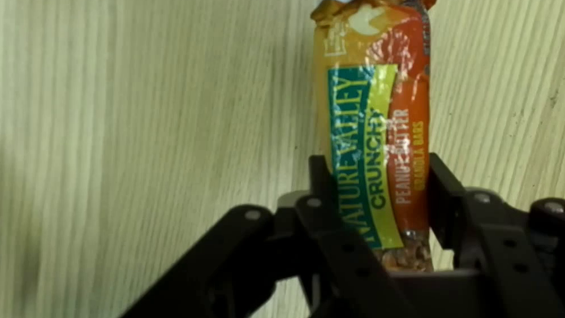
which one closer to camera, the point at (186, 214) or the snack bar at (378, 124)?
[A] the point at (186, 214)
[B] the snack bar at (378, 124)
B
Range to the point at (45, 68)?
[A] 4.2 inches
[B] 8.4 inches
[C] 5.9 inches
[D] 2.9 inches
B
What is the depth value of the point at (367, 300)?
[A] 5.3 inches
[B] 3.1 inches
B
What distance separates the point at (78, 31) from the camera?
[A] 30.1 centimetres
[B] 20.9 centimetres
B
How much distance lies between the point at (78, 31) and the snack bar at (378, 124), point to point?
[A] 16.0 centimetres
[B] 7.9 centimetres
A
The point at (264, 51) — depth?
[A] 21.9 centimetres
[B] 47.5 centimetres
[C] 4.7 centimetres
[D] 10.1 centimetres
A
